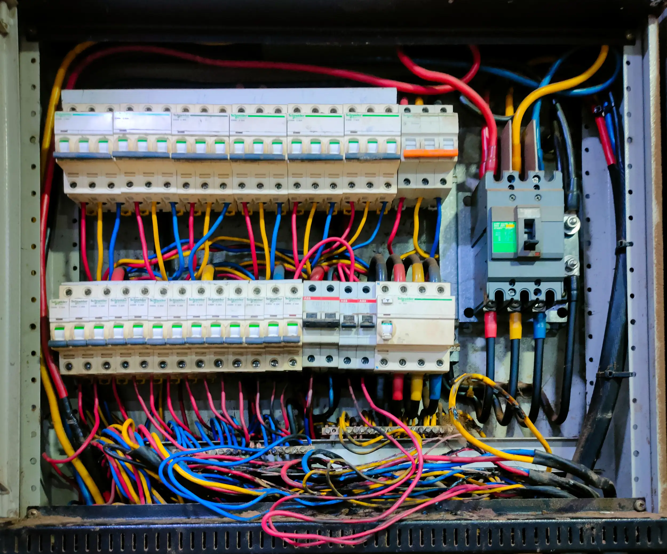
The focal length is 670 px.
**What gripper opening do I need for the yellow wire at pixel column 63, row 434?**
8mm

**Find the distance between the yellow wire at pixel column 63, row 434 and the camera.**
611mm

**Please give distance of the blue wire at pixel column 114, row 238 from the red wire at pixel column 275, row 65.**
227mm

**The black cable at pixel column 567, row 359 — depth?**
647mm

**The red wire at pixel column 275, row 65 is how far from the camera?**
648mm

